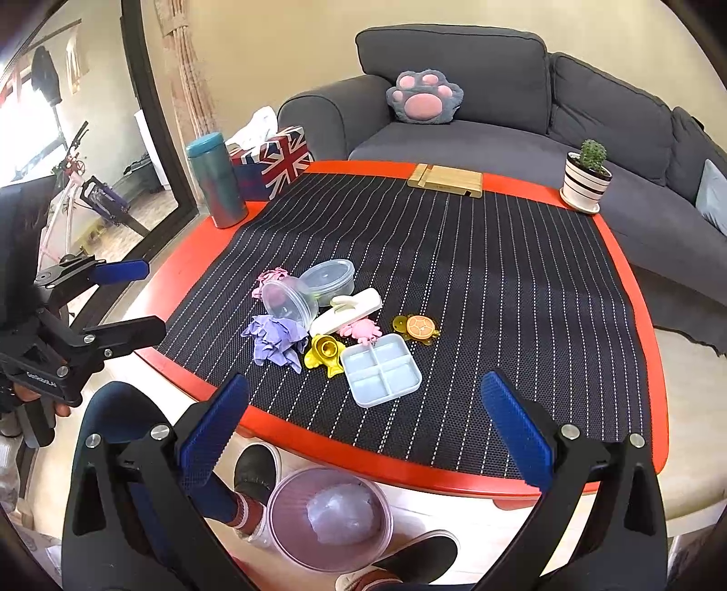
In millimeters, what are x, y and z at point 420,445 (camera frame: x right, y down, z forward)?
(43, 115, 189)

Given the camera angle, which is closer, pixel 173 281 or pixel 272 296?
pixel 272 296

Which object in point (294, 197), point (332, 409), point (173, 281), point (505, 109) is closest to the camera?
point (332, 409)

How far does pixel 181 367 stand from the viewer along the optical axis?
25.2 cm

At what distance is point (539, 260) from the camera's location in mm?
306

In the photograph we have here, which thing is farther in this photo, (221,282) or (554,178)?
(554,178)

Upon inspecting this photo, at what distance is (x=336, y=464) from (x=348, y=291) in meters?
0.163

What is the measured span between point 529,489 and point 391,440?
122 millimetres

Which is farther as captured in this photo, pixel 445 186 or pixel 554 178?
pixel 554 178

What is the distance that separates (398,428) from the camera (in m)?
0.201

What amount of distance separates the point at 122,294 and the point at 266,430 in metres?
1.460

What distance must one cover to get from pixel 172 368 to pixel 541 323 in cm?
40.2

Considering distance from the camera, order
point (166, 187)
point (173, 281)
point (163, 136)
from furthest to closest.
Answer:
point (166, 187) > point (163, 136) > point (173, 281)

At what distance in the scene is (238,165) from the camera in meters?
0.419

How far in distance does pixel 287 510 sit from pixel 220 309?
40.5cm

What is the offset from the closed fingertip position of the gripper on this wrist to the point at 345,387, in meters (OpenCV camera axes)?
(-0.016, 0.041, 0.097)

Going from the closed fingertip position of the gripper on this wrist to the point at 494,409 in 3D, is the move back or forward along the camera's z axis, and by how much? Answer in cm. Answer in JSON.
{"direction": "back", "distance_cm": 3.4}

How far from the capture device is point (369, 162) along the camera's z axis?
1.775 feet

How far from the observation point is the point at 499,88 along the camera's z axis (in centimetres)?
75.4

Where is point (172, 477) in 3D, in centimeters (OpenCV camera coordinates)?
(-4.7, 4.5, 4.6)

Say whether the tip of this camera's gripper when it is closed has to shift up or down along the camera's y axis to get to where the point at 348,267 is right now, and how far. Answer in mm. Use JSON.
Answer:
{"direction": "up", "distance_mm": 64}

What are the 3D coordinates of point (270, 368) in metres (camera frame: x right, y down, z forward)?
(-0.086, 0.069, 0.245)

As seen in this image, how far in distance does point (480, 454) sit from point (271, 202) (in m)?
0.477

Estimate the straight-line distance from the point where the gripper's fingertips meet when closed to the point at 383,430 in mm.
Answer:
100

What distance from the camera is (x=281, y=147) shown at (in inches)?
17.79

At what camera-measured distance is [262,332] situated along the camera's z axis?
221 millimetres

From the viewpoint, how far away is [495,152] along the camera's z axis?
0.650 meters
